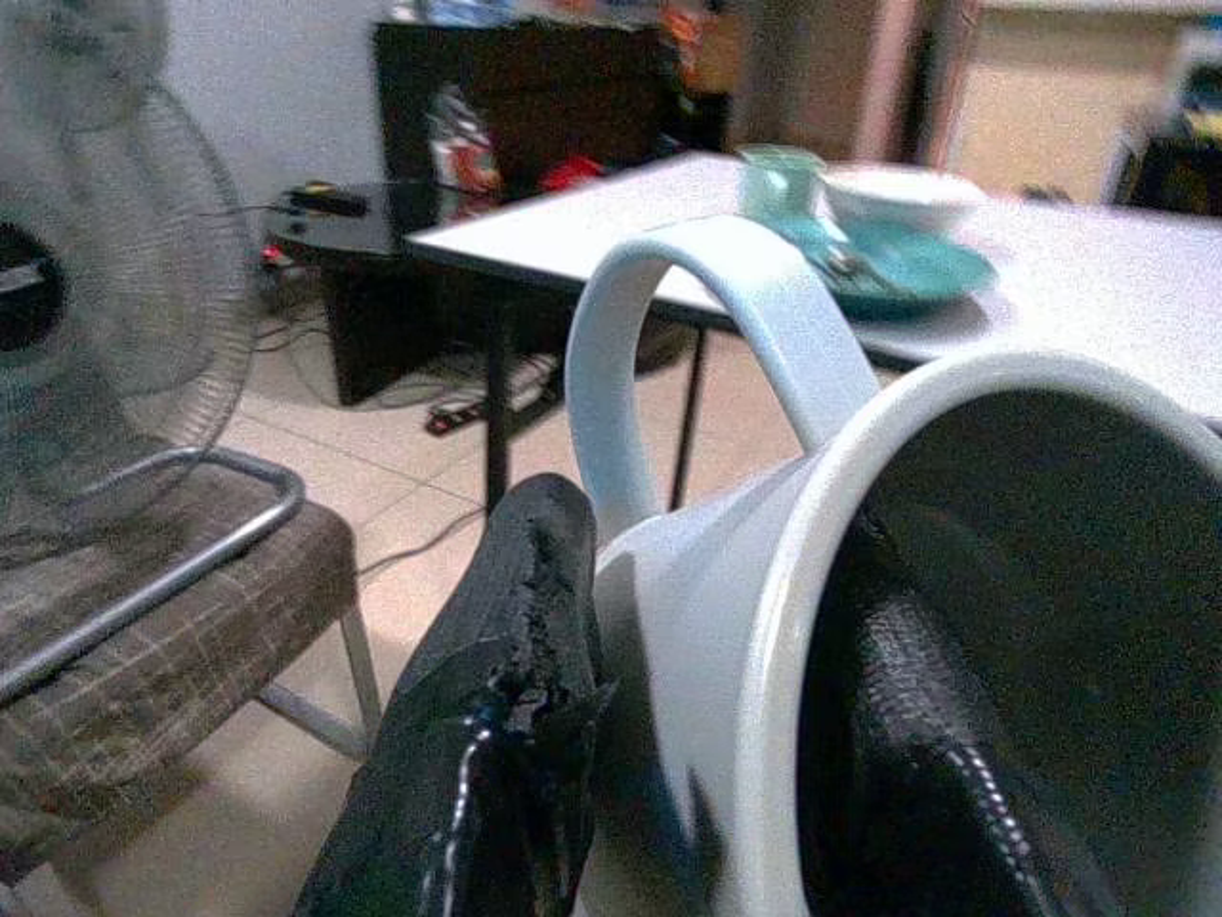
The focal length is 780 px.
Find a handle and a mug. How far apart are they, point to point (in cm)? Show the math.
Handle: at (757, 276), depth: about 8.6 cm
Mug: at (778, 186), depth: about 74.7 cm
Difference in the image plane: about 27.6 cm
Depth difference = 74.7 - 8.6 = 66.1 cm
Straight-line distance = sqrt(difference in the image plane^2 + depth difference^2) = sqrt(27.6^2 + 66.1^2) = 71.6 cm
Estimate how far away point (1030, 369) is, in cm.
6.9
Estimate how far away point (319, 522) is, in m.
0.840
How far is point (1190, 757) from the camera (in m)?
0.088
